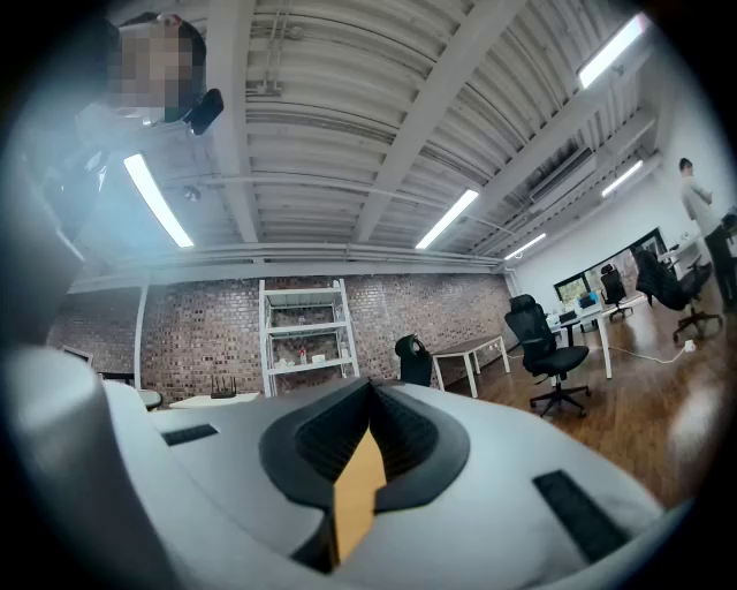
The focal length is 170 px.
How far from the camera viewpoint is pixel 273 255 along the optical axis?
2.218 m

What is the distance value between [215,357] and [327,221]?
2.409 meters

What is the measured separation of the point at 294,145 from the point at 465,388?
12.666ft

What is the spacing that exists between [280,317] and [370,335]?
1325mm

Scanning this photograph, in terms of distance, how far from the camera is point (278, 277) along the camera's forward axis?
2.461m

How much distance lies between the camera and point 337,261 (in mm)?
2873

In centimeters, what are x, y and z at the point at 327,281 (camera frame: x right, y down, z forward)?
(-62.9, -13.8, 271.0)

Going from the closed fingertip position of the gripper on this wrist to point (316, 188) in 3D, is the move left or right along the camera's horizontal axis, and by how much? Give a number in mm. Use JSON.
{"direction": "left", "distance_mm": 591}

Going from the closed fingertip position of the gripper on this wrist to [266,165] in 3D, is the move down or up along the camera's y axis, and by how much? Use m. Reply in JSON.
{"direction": "up", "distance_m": 1.323}

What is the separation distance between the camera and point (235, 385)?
58.74 inches

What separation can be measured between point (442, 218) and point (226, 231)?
2919 mm

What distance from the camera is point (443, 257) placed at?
3372mm

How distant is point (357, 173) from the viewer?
175.9cm

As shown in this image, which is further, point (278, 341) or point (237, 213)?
point (278, 341)

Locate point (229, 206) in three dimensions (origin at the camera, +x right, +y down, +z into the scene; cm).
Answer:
(-171.2, -104.1, 171.1)

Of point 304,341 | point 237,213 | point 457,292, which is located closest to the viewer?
point 237,213

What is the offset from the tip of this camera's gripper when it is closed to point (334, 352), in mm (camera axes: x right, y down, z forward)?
(-448, 802, 2211)

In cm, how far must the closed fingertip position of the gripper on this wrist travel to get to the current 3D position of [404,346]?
113.7

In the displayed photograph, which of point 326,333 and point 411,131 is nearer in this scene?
point 411,131

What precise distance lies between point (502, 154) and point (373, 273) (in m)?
2.646

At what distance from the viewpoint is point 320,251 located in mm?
2414

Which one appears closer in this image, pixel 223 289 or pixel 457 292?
pixel 223 289

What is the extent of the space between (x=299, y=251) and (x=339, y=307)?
972mm

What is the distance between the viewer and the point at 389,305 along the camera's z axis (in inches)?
114.37

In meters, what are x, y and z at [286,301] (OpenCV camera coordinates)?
(-1.012, 0.136, 2.054)

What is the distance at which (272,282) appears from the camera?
2.400 metres

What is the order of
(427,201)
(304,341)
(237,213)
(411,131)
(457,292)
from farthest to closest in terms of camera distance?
(457,292)
(304,341)
(427,201)
(237,213)
(411,131)
